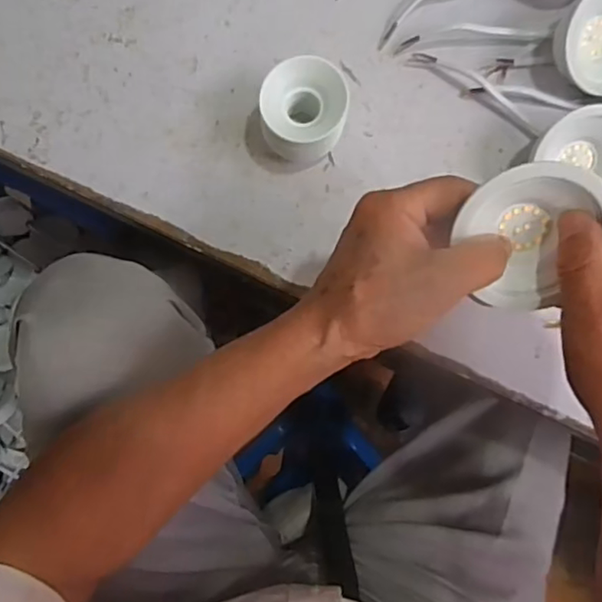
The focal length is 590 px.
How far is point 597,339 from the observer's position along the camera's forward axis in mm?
278

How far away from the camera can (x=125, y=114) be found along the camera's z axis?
17.26 inches

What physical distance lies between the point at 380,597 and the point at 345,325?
32.6 centimetres

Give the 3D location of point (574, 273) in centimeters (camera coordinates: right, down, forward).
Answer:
(12.3, -1.2, 28.9)

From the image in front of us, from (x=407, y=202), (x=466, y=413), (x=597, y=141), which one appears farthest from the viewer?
(x=466, y=413)

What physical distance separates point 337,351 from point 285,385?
3.1 centimetres

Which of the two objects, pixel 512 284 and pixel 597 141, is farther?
pixel 597 141

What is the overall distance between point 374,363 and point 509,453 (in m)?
0.507

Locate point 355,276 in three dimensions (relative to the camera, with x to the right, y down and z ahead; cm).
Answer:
(2.4, -1.2, 28.6)

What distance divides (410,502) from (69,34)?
0.487 metres

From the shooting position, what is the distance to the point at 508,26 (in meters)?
0.445

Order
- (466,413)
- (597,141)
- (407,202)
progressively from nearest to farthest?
(407,202) → (597,141) → (466,413)

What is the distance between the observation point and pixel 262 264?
433mm

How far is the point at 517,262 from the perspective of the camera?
315 mm

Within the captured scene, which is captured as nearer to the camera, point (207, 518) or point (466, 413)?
point (207, 518)

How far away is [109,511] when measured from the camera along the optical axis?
293 millimetres

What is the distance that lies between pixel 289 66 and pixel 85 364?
0.232m

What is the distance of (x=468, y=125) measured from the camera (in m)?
0.443

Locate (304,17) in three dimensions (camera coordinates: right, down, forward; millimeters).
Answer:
(0, -213, 448)

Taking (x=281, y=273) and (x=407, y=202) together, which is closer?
(x=407, y=202)

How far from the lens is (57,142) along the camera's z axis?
1.422 feet

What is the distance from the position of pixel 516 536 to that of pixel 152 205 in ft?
1.307

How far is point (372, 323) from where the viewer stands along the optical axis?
0.283 meters
